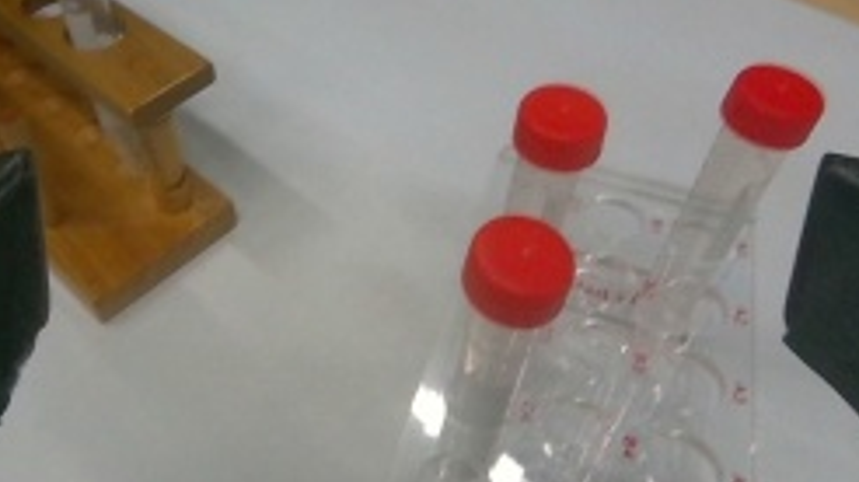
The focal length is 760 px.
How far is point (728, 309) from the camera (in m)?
0.206
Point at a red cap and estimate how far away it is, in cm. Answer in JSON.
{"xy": [522, 260], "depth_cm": 14.7}
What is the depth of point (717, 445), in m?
0.178
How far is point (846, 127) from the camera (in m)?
0.360
